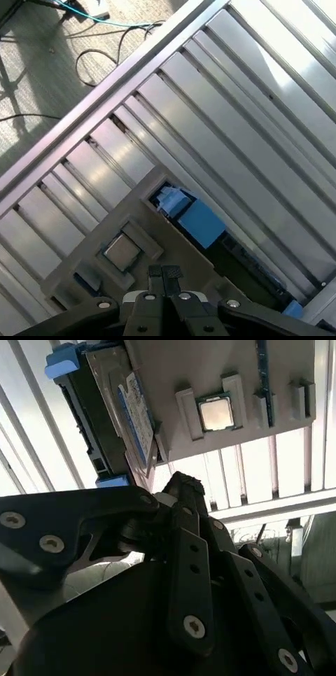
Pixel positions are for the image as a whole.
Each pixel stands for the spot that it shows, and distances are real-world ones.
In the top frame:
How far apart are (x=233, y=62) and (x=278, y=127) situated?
0.099m

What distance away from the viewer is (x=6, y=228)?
0.317 m

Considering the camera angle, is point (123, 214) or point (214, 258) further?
point (123, 214)

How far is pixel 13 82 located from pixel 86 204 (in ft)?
3.521

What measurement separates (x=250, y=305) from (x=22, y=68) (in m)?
1.317

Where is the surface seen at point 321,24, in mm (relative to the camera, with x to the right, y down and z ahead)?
(194, -182, 369)

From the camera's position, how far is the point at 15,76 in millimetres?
1141

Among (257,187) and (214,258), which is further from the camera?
(257,187)

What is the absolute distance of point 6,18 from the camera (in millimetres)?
1123

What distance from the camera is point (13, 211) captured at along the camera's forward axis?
31.9cm

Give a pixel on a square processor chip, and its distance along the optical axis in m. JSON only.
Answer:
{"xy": [123, 250], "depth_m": 0.312}

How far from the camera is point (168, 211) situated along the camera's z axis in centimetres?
17.6

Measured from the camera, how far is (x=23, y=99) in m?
1.142

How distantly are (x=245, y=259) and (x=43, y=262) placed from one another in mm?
246

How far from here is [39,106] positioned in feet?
3.769

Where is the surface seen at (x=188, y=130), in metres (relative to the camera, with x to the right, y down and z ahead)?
(0.025, -0.046, 0.345)

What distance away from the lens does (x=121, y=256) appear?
0.311 meters
